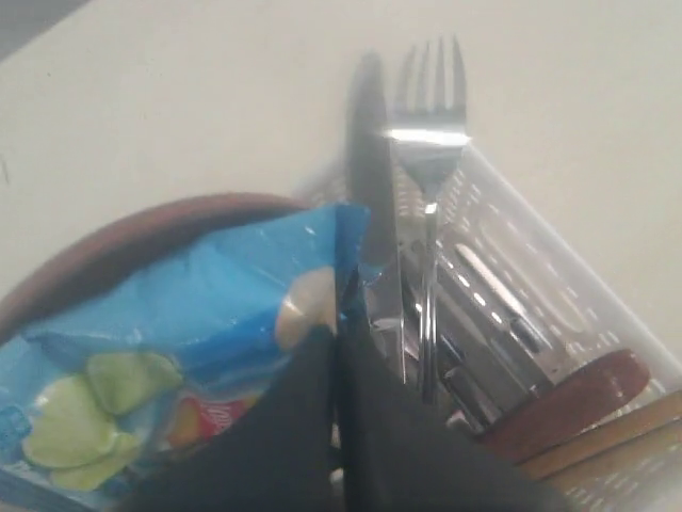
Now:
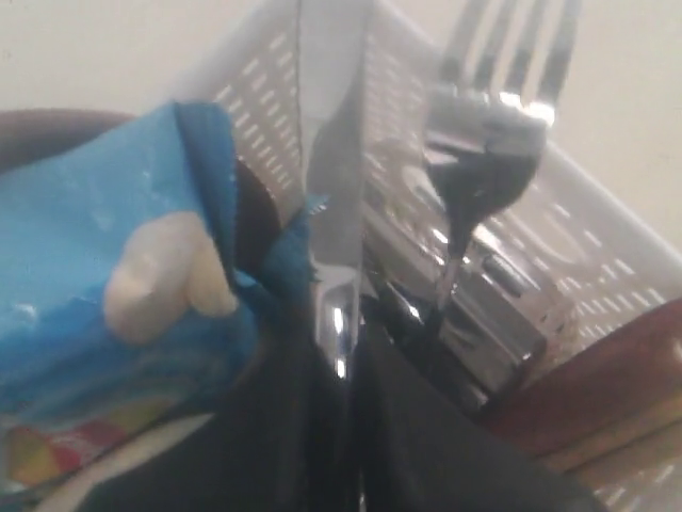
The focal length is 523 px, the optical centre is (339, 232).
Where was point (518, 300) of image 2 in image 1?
[537, 355]
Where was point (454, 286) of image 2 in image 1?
[491, 340]
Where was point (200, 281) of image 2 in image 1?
[327, 312]
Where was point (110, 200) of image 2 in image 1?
[288, 255]
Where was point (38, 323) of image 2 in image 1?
[233, 328]
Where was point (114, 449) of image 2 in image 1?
hidden
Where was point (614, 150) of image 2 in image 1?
[620, 245]
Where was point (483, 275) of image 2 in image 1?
[510, 333]
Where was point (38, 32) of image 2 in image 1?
[163, 98]
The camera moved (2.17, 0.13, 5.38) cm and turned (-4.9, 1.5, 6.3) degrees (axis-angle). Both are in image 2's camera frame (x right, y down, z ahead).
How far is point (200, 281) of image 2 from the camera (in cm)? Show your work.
Same point in image 1: (327, 312)
Lens distortion: small
Without the rotation = (327, 312) rotated by (4.9, -1.5, -6.3) degrees = (320, 268)
Shift in x = 320 − 200 = 120 px
Pixels from centre = 320 − 339 = -19 px
Depth = (focal length × move right − pixels from centre × move ahead) ÷ shift = (523 × 2.17 − (-19) × 5.38) ÷ 120 = (1134.91 − (-102.22)) ÷ 120 = 1237.13 ÷ 120 = 10.3 cm
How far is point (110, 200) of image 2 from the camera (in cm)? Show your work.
Same point in image 1: (288, 255)
Lens distortion: small
Without the rotation = (288, 255) rotated by (4.9, -1.5, -6.3) degrees = (275, 217)
Shift in x = 275 − 110 = 165 px
Pixels from centre = 275 − 339 = -64 px
Depth = (focal length × move right − pixels from centre × move ahead) ÷ shift = (523 × 2.17 − (-64) × 5.38) ÷ 165 = (1134.91 − (-344.32)) ÷ 165 = 1479.23 ÷ 165 = 9.0 cm
